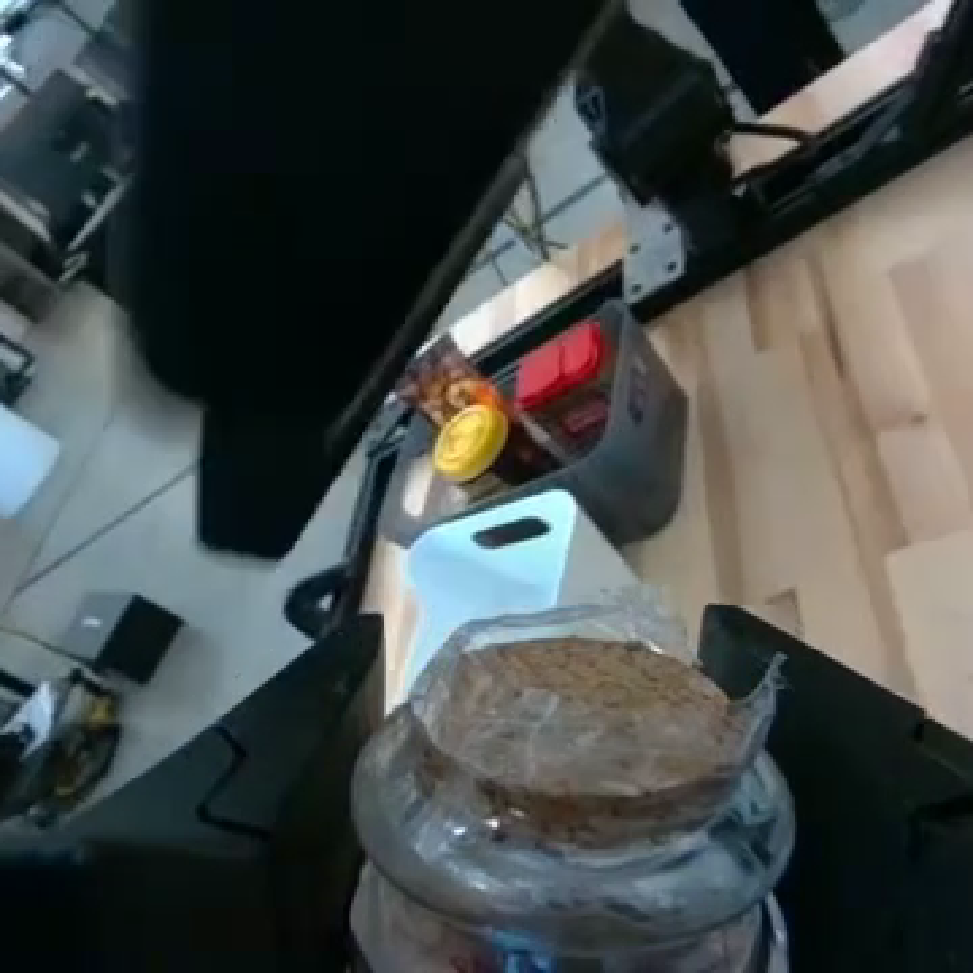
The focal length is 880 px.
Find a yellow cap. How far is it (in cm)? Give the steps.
Location: (477, 433)
Opposite edges: (446, 474), (494, 409)
Size in pixels = √((494 − 446)² + (474 − 409)²) = 81 px
Actual size ≈ 4.8 cm
Distance = focal length × actual size / size in pixels = 880 × 4.8 / 81 = 52.1 cm
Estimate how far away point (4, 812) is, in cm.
309.4
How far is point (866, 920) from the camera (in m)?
0.07
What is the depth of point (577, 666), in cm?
7.8
